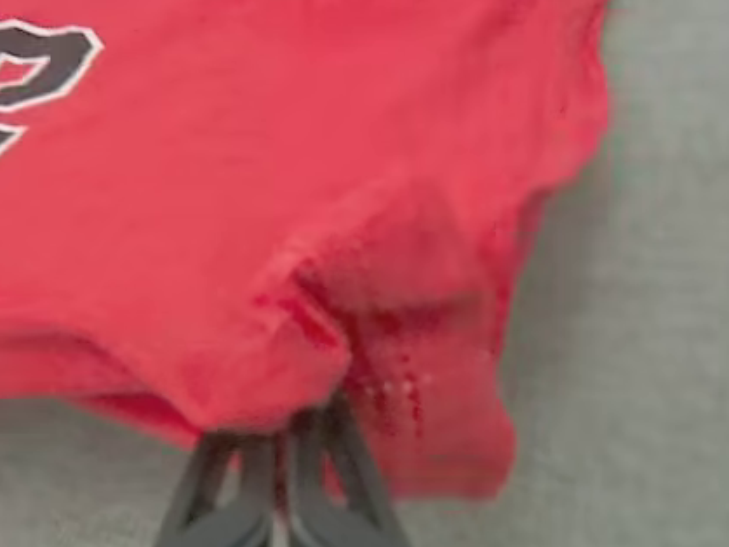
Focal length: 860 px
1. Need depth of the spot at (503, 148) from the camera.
22.1 cm
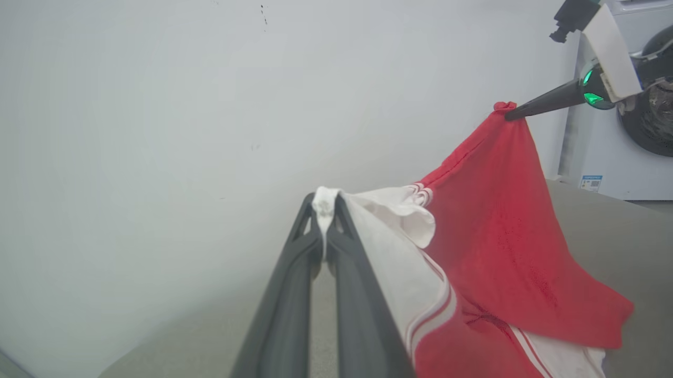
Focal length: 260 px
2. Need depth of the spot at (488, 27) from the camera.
71.2 cm
